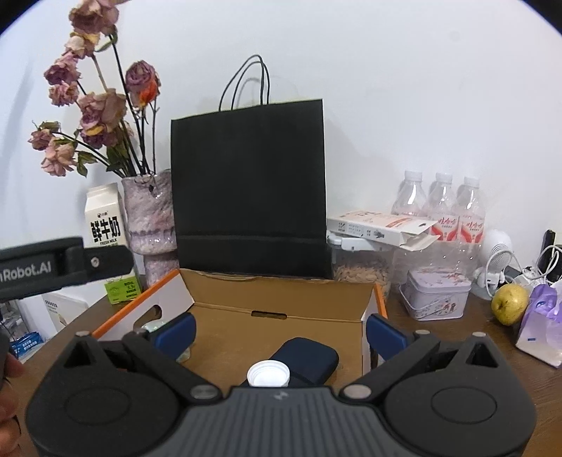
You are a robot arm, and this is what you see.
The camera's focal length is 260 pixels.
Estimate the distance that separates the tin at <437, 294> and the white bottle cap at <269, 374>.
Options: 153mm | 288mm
288mm
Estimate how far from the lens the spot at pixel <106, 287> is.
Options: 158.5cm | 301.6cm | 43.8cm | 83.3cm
43.8cm
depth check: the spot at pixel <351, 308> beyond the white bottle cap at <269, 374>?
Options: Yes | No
Yes
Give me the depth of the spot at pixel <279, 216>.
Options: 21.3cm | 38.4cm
38.4cm
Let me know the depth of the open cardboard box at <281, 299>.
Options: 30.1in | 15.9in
15.9in
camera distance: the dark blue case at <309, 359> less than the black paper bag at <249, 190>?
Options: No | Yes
Yes
